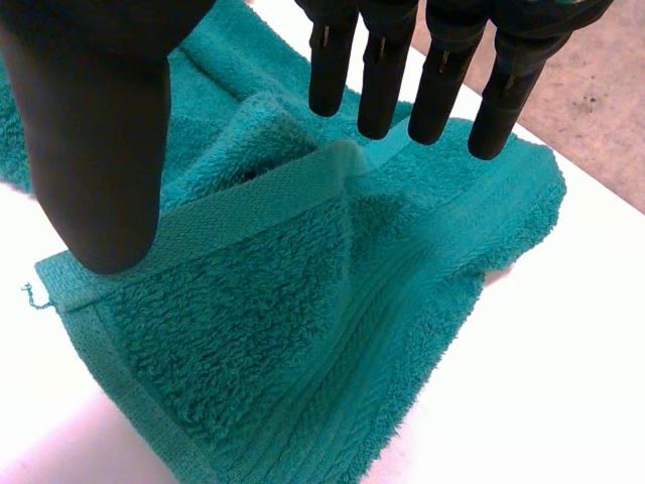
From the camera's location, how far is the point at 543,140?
0.596m

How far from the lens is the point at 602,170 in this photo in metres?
0.556

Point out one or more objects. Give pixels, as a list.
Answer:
- green towel (303, 334)

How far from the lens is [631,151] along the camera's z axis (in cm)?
52.8

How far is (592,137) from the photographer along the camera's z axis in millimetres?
551

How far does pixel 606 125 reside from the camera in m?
0.535
